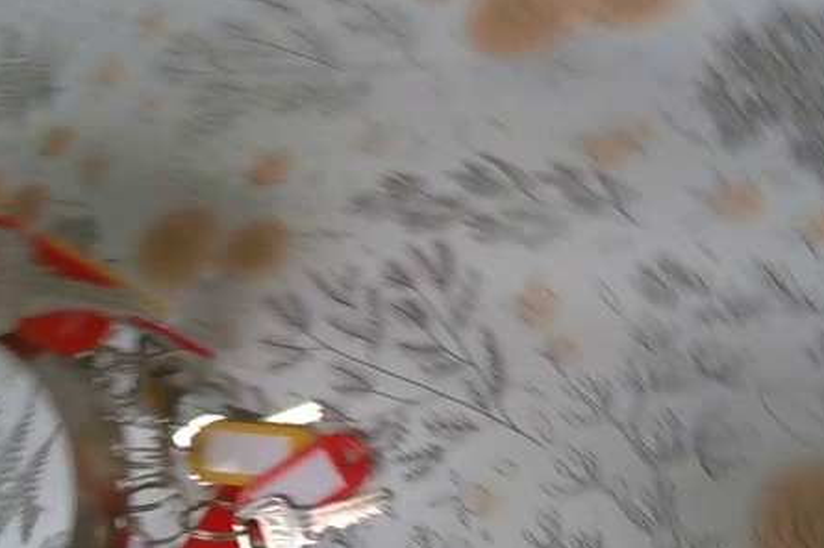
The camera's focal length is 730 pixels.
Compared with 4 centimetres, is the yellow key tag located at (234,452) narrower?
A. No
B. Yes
B
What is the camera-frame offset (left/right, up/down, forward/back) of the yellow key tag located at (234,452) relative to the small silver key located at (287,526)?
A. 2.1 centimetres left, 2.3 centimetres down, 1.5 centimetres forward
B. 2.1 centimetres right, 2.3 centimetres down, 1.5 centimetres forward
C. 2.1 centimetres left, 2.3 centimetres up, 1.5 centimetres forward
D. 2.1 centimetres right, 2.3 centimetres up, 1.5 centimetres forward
C
